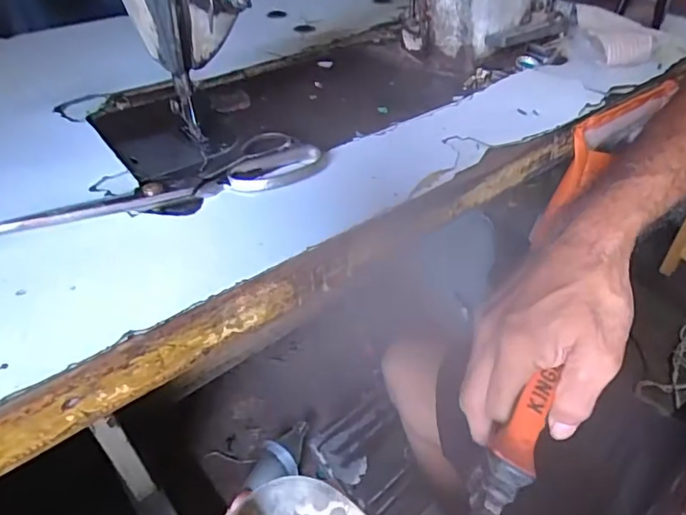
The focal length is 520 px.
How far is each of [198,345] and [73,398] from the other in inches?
2.67

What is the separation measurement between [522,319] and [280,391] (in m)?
0.941

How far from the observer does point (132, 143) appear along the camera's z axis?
0.466 meters

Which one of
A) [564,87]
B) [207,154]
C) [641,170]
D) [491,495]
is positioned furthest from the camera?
[564,87]

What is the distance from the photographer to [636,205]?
299 millimetres

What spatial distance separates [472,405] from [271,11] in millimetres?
595

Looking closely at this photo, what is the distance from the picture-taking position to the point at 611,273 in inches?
11.15

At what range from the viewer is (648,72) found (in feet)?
1.866

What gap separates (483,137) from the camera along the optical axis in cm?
46.0

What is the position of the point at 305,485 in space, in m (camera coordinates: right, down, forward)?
(-0.019, 0.121, 0.285)

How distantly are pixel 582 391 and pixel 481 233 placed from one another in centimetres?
27.9

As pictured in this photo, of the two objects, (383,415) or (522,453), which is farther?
(383,415)

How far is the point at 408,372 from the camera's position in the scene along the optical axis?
654mm

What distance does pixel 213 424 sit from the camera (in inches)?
43.28

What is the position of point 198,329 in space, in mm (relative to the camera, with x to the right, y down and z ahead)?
(-86, 43, 327)

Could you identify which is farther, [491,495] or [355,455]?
[355,455]

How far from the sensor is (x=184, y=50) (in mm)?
398

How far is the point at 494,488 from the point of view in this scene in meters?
0.275

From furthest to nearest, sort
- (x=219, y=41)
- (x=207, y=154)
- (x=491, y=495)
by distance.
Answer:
(x=207, y=154) → (x=219, y=41) → (x=491, y=495)

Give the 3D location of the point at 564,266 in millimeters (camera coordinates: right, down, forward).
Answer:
(132, 6, 295)

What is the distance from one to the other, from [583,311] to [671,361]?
1.127 metres

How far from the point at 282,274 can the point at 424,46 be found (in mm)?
368

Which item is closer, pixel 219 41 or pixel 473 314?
pixel 219 41
